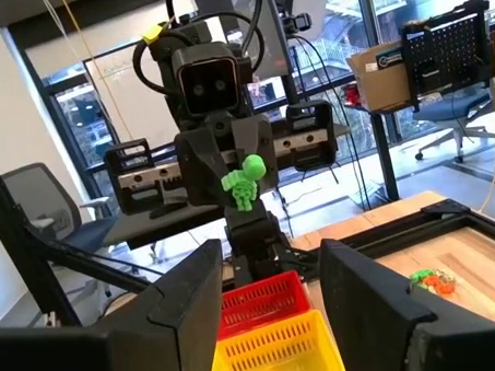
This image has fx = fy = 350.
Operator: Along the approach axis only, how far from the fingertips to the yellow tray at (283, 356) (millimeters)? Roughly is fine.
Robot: approximately 266 mm
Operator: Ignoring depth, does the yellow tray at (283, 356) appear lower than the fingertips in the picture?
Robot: yes
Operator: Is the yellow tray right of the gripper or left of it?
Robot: right
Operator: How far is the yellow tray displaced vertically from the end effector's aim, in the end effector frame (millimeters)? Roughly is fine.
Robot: 313 mm down
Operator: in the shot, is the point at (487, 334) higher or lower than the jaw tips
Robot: lower
